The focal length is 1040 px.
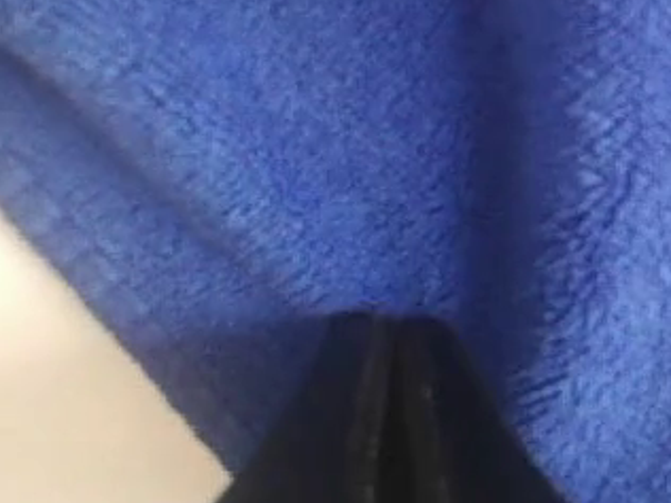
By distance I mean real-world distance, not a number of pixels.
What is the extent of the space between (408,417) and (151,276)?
0.112 feet

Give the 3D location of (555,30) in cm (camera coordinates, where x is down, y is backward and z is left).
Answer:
(-2.2, -10.3, -2.2)

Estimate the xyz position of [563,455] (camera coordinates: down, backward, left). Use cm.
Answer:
(2.2, -11.8, -2.5)

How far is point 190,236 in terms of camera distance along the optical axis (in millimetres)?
113

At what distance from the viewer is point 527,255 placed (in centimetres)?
11.1

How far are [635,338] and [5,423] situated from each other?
7.1 cm

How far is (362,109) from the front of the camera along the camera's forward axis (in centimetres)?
10.9

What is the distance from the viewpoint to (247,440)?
12.2 centimetres

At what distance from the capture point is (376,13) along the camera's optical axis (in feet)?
0.345

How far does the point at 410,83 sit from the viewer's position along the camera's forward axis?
0.355 ft

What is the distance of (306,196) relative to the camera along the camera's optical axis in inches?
4.36

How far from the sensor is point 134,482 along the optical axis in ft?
0.416

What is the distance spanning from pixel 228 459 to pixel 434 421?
0.036 meters

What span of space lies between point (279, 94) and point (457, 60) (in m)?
0.019

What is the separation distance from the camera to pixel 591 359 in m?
0.114

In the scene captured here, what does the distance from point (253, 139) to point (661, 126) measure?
0.139 feet

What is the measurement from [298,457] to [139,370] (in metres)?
0.038

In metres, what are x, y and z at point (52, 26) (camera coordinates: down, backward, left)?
(-0.022, -0.101, 0.027)
